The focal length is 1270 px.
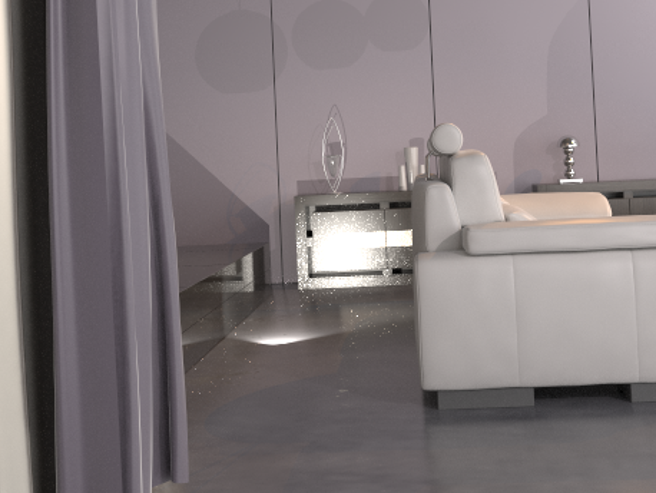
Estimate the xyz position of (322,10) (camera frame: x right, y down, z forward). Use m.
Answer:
(-0.03, -1.49, 7.92)

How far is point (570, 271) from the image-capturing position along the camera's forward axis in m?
3.72

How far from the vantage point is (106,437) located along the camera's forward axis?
7.55 feet

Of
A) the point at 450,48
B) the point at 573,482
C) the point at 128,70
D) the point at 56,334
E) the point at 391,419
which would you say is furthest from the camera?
the point at 450,48

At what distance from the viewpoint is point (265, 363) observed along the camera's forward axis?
16.0 ft

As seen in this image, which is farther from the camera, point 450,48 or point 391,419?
point 450,48

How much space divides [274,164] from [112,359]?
18.9 ft

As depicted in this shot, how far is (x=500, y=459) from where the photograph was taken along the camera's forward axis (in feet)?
10.4

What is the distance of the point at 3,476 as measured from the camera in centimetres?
227

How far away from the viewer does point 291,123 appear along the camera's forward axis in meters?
7.98

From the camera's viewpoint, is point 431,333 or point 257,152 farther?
point 257,152

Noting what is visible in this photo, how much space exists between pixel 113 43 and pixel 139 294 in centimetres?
48

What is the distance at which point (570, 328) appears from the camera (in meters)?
3.72

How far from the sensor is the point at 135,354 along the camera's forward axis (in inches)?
93.2

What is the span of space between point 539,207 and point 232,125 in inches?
99.7

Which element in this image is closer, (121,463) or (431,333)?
(121,463)

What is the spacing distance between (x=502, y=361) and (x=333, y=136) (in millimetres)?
4365

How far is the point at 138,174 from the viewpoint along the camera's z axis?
7.99ft

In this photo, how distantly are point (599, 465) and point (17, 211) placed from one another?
5.00 ft

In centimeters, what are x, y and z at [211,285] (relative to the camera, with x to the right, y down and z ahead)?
(-48, 16, 535)

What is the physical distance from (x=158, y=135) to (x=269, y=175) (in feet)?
17.0

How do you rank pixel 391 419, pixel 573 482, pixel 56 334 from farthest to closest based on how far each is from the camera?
pixel 391 419
pixel 573 482
pixel 56 334

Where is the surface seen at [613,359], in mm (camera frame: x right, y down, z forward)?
(833, 325, 3724)
